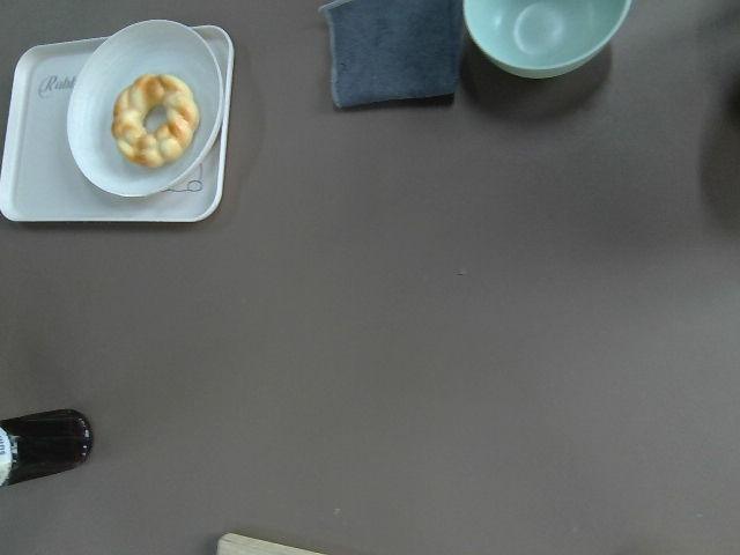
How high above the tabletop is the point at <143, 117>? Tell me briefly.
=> Relative to the tabletop, the height of the point at <143, 117> is 1.6 centimetres.
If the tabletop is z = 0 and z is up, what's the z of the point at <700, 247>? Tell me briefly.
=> Relative to the tabletop, the height of the point at <700, 247> is 0.0 centimetres.
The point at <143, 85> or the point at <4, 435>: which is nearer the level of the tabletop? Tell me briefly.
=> The one that's lower is the point at <143, 85>.
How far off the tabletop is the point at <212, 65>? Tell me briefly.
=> Measured up from the tabletop, the point at <212, 65> is at 2.2 centimetres.
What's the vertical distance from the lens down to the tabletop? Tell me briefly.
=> The camera is 49.1 centimetres above the tabletop.
